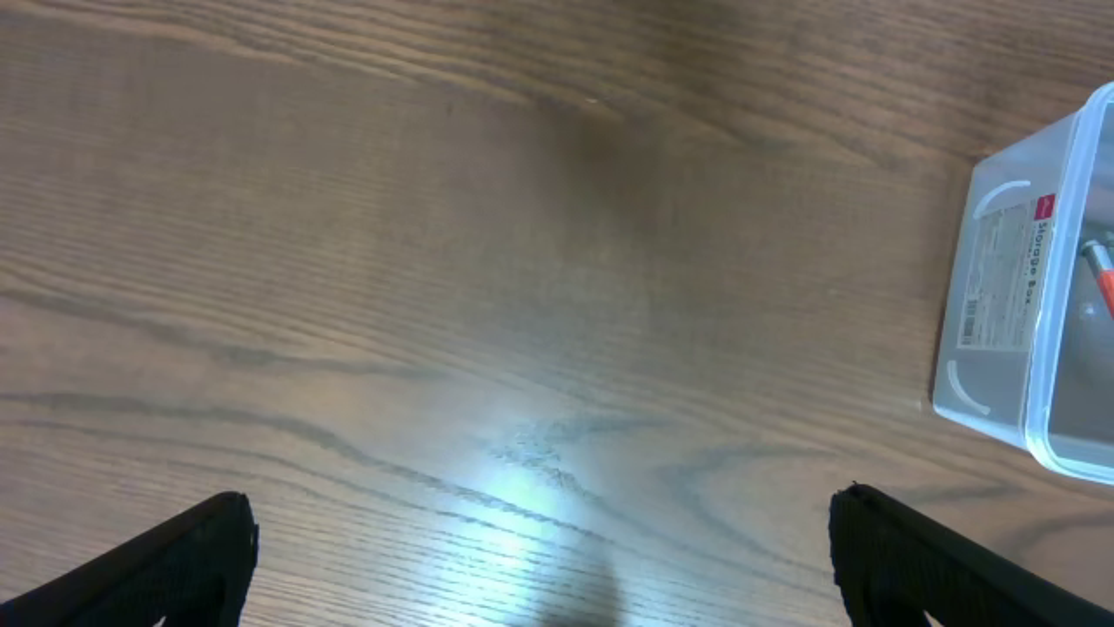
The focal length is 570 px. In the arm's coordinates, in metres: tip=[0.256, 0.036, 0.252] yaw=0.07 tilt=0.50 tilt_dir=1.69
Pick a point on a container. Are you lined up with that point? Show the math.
Container: pixel (1022, 389)
Where the gripper would land: (568, 385)
Offset right in the picture: about 0.206 m
Offset up in the picture: about 0.008 m
Picture right, in the arm's axes = (cos(yaw), sin(yaw)) = (cos(0.07), sin(0.07)) = (0.998, 0.070)
Picture up, in the arm's axes = (-sin(yaw), cos(yaw)) = (-0.070, 0.998)
Move = offset right * picture right + offset up * picture up = 0.206 * (0.998, 0.070) + 0.008 * (-0.070, 0.998) = (0.205, 0.022) m
Target = tip + move = (0.256, 0.036) + (0.205, 0.022) = (0.461, 0.058) m
Distance to move = sqrt(0.205^2 + 0.022^2) = 0.206 m
Lined up (within 0.02 m)? 0.206 >= 0.02, so no
